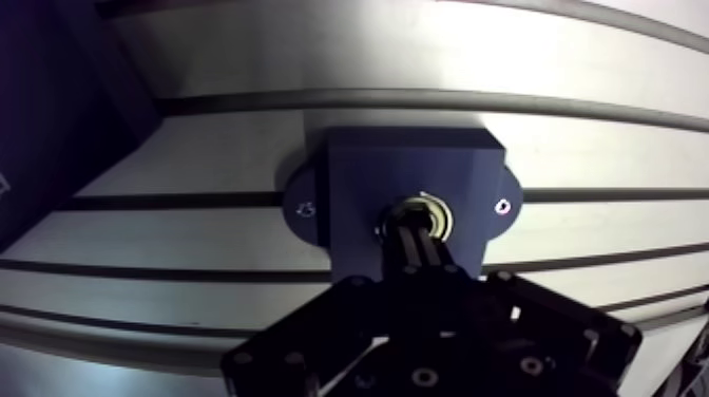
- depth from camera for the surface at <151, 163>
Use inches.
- About 7.3 in.
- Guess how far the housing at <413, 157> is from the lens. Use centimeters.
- 16.1 cm, roughly.
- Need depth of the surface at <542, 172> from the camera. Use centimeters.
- Around 19.2 cm.
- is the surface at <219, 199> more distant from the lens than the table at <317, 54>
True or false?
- true
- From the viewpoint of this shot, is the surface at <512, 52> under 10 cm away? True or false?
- false
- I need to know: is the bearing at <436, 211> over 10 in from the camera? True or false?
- false
